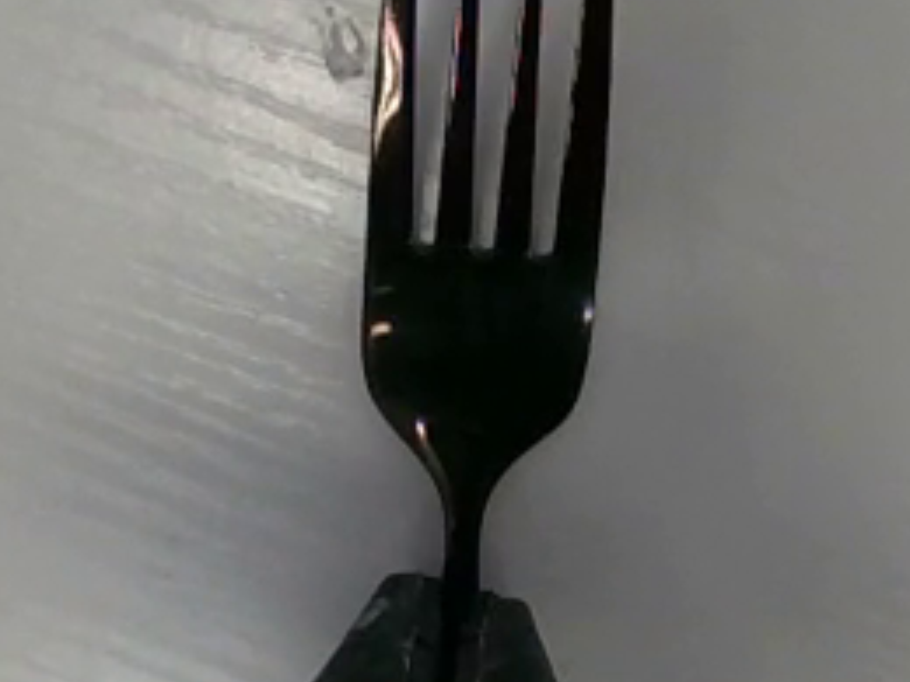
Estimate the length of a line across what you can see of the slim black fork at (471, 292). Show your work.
Actual size: about 2.3 cm
Endpoints: (366, 286), (594, 300)
Size in the image = sqrt((594 - 366)^2 + (300 - 286)^2) = 228 px
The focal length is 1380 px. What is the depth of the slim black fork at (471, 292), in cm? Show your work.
Distance from the camera = focal length * actual size / size in the image = 1380 * 2.3 / 228 = 13.9 cm
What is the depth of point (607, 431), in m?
0.148
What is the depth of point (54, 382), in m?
0.149
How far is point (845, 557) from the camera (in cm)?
15.1
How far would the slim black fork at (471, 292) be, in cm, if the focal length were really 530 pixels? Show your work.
Distance from the camera = focal length * actual size / size in the image = 530 * 2.3 / 228 = 5.3 cm
